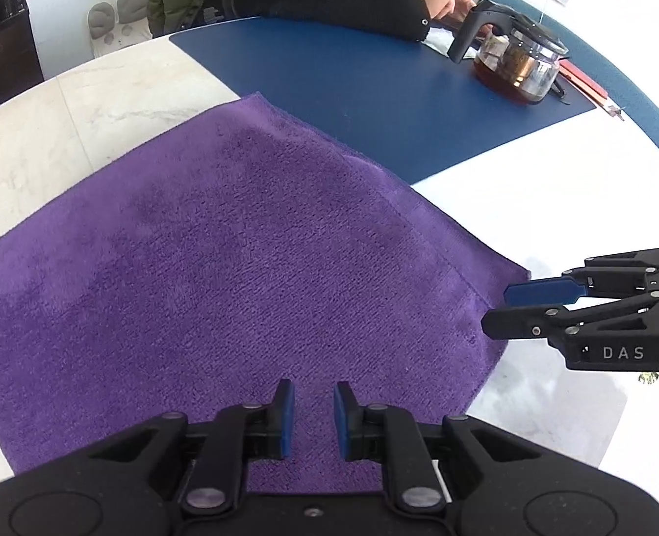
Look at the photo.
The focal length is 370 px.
<question>Is there a purple towel in this image?</question>
<answer>yes</answer>
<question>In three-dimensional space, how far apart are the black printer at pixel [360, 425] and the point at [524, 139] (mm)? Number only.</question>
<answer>not in frame</answer>
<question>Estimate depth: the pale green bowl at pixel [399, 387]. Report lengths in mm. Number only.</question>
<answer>can't see any pale green bowl</answer>
<question>Give a pixel on a blue mat, and its distance along the optical axis in mm.</question>
<answer>[380, 90], 363mm</answer>
